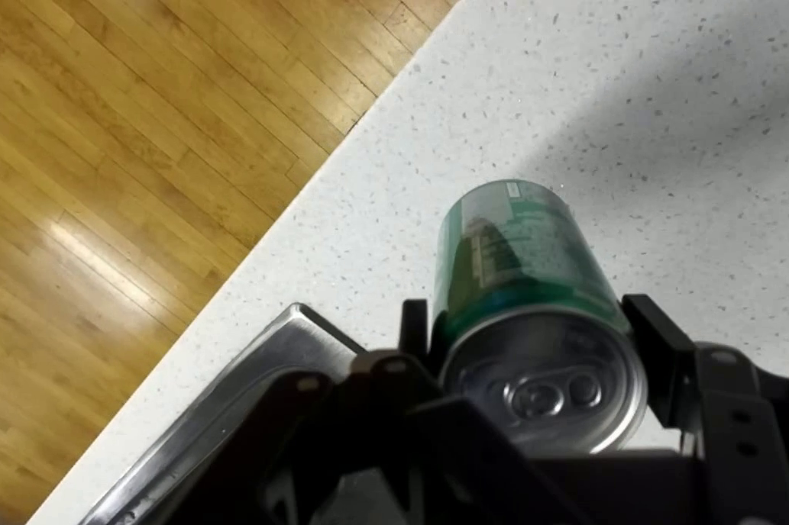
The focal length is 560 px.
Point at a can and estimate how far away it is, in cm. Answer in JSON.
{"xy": [531, 330], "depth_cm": 13.5}
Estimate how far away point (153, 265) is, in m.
1.428
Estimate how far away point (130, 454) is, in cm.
46.9
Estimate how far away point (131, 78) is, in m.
1.217
